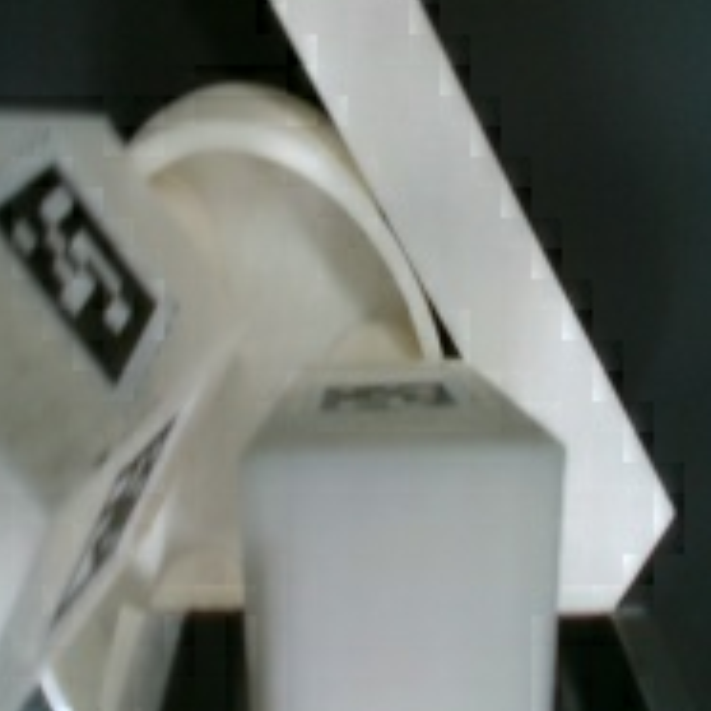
distance from camera to the spot at x=498, y=74: 15 cm
distance between the spot at x=166, y=51 and the spot at x=472, y=338: 8 cm
the spot at x=403, y=238 ↔ the spot at x=686, y=560 distance: 11 cm
